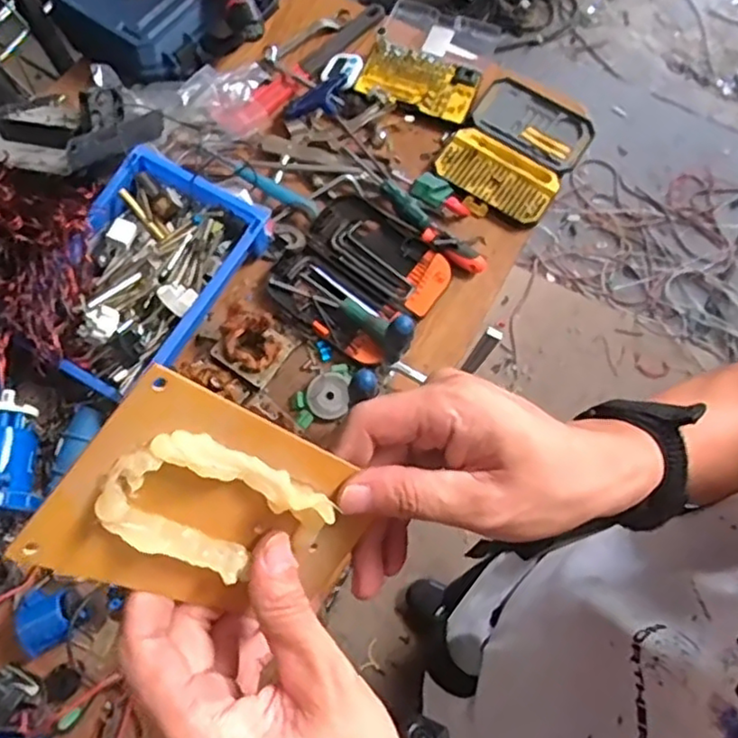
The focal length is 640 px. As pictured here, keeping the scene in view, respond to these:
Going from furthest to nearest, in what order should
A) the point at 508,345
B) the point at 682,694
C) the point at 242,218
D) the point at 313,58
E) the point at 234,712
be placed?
the point at 508,345, the point at 313,58, the point at 242,218, the point at 682,694, the point at 234,712

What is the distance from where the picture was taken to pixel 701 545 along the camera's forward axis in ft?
1.284

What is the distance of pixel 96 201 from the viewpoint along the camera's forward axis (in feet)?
2.838

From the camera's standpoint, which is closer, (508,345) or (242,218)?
(242,218)

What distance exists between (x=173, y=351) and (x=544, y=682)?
60.3 cm

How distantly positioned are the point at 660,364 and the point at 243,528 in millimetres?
1658

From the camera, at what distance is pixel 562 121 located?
1031mm

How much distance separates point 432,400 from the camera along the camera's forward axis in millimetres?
255

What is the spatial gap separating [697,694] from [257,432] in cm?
21.4

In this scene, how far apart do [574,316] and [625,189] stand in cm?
52.8

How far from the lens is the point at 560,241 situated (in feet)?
6.116

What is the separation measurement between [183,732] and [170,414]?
0.319ft

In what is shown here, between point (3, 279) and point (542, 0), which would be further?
point (542, 0)

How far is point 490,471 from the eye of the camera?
0.259 meters

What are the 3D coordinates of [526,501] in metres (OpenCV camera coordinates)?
(0.062, 0.052, 0.257)

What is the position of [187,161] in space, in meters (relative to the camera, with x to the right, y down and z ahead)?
(-0.278, -0.318, 0.970)

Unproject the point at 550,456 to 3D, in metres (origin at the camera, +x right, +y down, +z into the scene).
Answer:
(0.073, 0.035, 0.261)

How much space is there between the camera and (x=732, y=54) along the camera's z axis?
2351mm

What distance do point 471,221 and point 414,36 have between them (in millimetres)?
410

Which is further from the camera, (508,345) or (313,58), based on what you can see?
(508,345)

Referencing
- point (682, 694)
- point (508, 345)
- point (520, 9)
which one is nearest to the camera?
point (682, 694)

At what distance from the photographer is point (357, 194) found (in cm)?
98.7

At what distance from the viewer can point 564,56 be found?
213.2 centimetres
